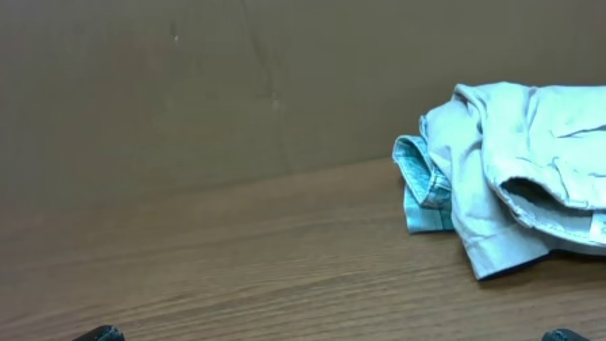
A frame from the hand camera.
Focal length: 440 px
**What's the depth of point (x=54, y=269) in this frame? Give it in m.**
Looks like 0.552 m.

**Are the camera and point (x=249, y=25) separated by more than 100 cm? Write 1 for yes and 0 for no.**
0

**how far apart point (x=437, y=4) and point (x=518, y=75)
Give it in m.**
About 0.142 m.

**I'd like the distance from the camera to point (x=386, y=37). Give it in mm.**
548 mm, roughly.

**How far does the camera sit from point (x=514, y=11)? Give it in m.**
Close to 0.519 m.

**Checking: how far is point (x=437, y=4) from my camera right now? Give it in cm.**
52.4 cm, roughly.

